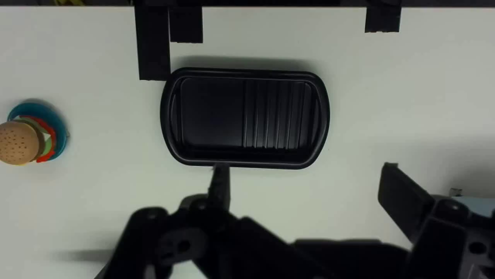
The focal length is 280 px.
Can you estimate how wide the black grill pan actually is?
It's about 0.153 m across.
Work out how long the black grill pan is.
Approximately 0.264 m.
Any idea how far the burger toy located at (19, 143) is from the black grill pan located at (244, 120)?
Straight line: 0.336 m.
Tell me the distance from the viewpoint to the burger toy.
Close to 0.419 m.
